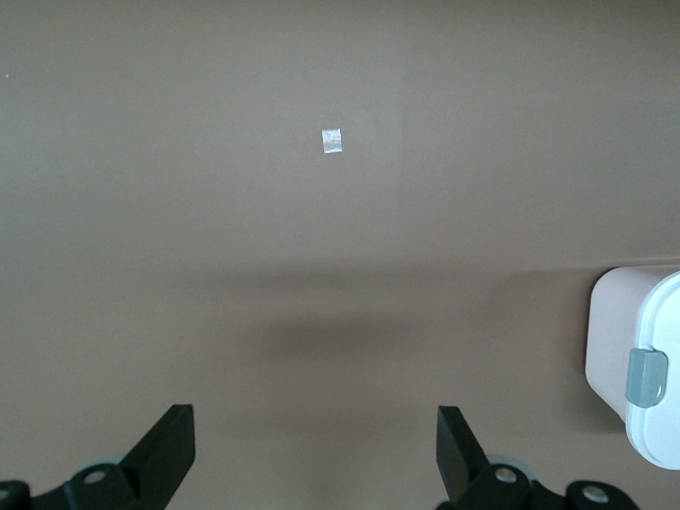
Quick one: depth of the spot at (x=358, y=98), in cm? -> approximately 53.7 cm
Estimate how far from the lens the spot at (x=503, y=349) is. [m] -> approximately 0.600 m
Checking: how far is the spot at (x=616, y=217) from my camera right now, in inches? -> approximately 22.4 in
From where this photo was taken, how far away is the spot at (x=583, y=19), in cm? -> approximately 52.4 cm
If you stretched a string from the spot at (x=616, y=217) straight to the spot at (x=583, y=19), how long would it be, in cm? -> approximately 26.3 cm
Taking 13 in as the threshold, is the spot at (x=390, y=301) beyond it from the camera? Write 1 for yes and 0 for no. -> 1
